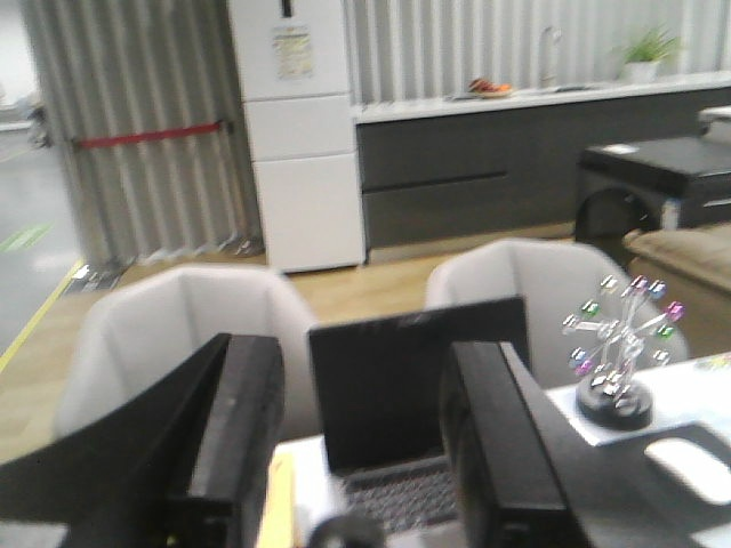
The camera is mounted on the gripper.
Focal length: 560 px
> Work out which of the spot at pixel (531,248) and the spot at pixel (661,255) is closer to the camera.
spot at pixel (531,248)
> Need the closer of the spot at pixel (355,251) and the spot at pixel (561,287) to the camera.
spot at pixel (561,287)
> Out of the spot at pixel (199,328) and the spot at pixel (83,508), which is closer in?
spot at pixel (83,508)
